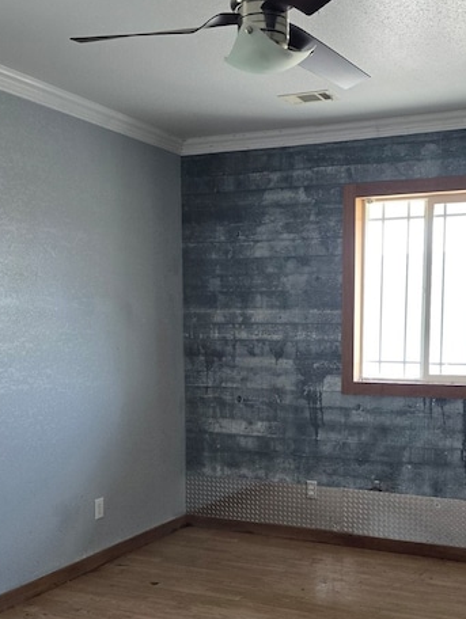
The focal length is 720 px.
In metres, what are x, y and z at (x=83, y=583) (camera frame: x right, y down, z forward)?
(-0.87, 1.59, 4.09)

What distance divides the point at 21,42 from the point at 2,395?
1.67 m

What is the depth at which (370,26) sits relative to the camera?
3136mm

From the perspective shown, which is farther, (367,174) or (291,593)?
(367,174)

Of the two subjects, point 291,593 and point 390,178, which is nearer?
point 291,593

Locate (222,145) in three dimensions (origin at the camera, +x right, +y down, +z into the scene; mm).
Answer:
(-64, -1111, 5157)

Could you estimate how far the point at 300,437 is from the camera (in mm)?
4875

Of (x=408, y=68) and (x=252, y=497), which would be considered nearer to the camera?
(x=408, y=68)

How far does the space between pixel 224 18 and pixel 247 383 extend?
296 cm

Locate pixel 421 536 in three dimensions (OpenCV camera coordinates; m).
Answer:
(1.23, 1.48, 4.47)

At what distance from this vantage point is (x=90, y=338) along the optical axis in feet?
14.4

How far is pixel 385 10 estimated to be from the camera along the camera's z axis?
2.96 metres

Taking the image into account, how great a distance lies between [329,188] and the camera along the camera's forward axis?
4.82 metres

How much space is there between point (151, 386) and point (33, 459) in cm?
117

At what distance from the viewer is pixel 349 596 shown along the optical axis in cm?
380

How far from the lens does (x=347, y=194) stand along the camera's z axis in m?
4.75

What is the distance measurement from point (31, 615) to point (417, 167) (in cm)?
343

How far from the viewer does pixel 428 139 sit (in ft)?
14.9

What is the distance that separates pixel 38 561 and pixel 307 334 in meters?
2.21

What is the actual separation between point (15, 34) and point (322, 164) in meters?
2.17

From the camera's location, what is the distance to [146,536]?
15.8ft
